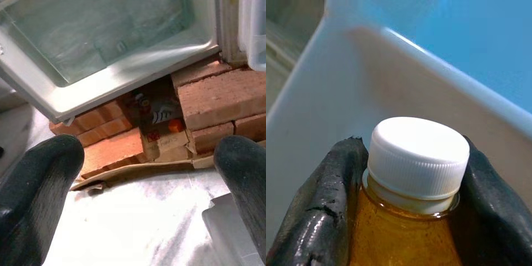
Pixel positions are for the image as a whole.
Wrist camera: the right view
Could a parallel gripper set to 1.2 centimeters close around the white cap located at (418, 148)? nope
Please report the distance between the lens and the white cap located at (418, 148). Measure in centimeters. 6.2
